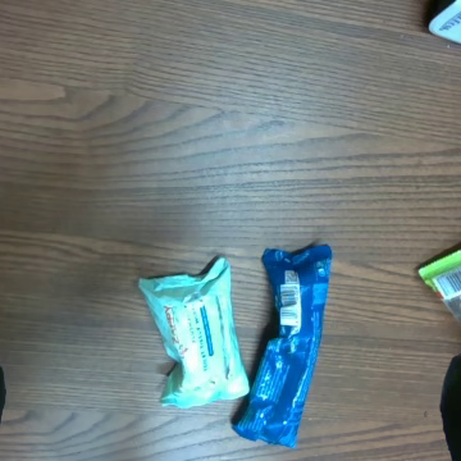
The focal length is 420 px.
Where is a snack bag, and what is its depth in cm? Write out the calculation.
Position in the image: (187, 299)
Edge pixels: (184, 276), (208, 402)
Size in pixels = √((208 − 184)² + (402 − 276)²) = 128 px
Physical size ≈ 11.3 cm
Distance from the camera = focal length × physical size ÷ size in pixels = 420 × 11.3 ÷ 128 = 37.1 cm
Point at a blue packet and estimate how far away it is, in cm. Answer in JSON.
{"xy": [296, 269], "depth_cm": 36.5}
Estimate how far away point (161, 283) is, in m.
0.357
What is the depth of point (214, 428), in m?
0.397
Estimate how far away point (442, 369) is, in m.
0.424
